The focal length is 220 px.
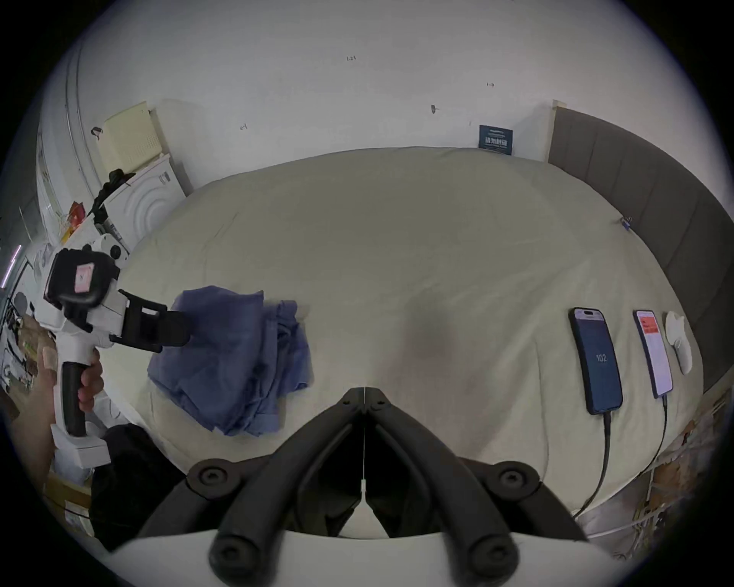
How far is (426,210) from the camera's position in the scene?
39.3cm

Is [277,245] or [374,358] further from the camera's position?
[277,245]

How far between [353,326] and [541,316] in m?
0.242

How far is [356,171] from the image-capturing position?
60.7cm

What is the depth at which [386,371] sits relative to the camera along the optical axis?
0.212 meters

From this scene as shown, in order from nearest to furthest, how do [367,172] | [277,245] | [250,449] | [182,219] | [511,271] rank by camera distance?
[250,449]
[511,271]
[277,245]
[367,172]
[182,219]

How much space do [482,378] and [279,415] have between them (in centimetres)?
21.2

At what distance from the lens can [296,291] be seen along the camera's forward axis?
0.962 feet

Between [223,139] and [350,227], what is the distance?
1.201m

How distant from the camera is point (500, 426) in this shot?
6.19 inches

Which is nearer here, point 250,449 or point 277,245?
point 250,449

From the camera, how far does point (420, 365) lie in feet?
0.692

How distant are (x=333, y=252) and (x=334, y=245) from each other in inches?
0.73

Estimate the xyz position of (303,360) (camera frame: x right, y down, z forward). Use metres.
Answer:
(-0.071, 0.074, 0.227)

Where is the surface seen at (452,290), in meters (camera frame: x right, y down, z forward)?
(0.109, -0.005, 0.263)

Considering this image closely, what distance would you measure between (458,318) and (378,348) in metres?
0.100

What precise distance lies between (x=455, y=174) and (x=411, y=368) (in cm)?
55.1

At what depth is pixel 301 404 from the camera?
19.7 centimetres

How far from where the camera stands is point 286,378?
0.214m

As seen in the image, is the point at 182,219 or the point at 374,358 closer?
the point at 374,358

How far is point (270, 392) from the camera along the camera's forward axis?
0.653ft

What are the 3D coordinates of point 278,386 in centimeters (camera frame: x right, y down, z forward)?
(-9.5, 10.0, 20.8)

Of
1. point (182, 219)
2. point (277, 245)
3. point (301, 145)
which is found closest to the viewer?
point (277, 245)
